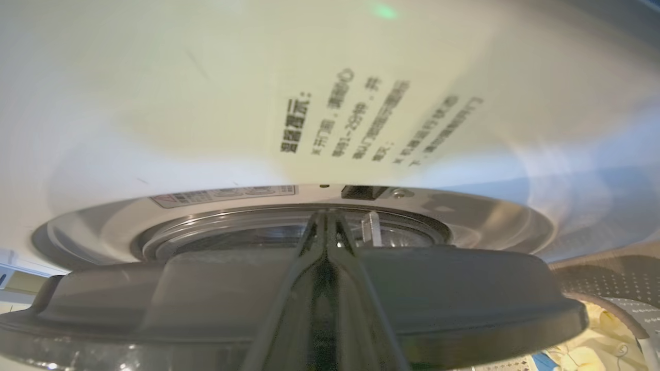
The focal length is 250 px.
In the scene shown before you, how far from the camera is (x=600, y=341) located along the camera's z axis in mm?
300

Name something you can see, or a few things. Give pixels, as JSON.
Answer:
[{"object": "washing machine door", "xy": [463, 288]}]
